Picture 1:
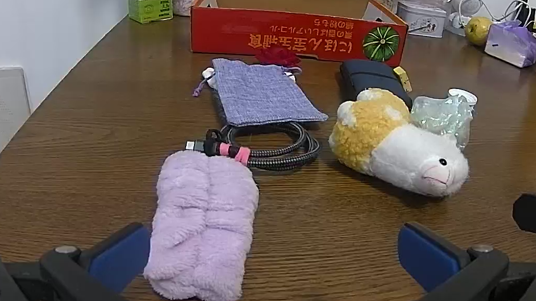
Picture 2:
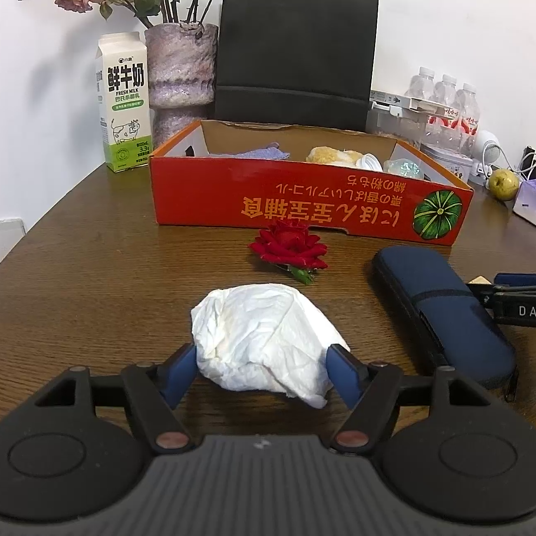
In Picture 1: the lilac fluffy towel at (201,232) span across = 0.053 m
